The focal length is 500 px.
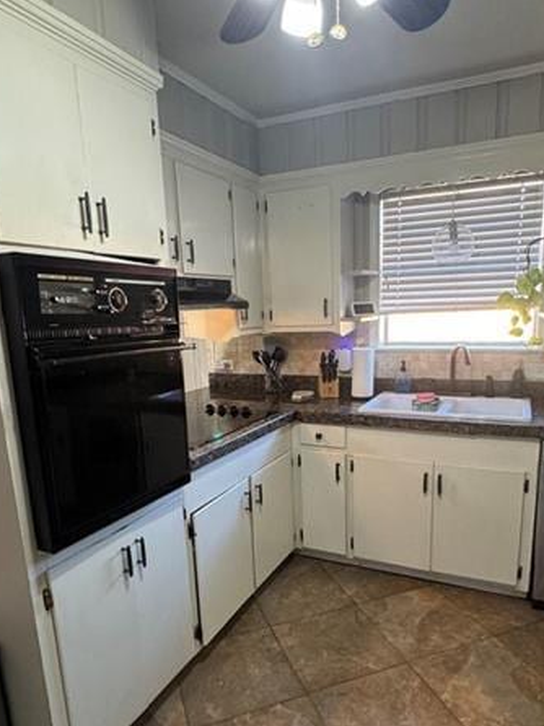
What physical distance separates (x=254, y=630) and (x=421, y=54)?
281 centimetres

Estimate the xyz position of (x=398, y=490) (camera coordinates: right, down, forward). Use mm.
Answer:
(673, 692, 2586)

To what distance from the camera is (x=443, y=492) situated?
248 cm

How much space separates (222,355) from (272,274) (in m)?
0.61

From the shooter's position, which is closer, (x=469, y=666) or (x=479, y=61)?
(x=469, y=666)

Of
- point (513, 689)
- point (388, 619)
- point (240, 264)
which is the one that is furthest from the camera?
point (240, 264)

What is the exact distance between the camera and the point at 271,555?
2.60m

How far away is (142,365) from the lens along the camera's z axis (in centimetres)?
168

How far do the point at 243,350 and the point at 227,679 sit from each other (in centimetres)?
197

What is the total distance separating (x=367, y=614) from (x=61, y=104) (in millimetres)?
2398

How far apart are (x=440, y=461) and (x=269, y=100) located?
85.2 inches

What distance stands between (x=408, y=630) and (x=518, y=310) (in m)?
1.77

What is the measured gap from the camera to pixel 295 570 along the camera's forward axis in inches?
110

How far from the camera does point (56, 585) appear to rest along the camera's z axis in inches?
55.8

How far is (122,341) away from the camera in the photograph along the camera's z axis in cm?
161

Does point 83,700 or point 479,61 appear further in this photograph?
point 479,61

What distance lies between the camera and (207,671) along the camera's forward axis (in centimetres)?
203

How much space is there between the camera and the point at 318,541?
2.83 metres

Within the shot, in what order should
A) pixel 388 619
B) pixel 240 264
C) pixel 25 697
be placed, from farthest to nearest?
pixel 240 264 → pixel 388 619 → pixel 25 697

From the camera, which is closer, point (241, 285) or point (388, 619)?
point (388, 619)

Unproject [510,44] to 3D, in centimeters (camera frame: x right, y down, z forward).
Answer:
(108, -141, 241)

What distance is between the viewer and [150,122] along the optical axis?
193 centimetres

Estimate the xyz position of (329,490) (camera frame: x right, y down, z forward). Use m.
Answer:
(0.33, 0.73, 2.75)
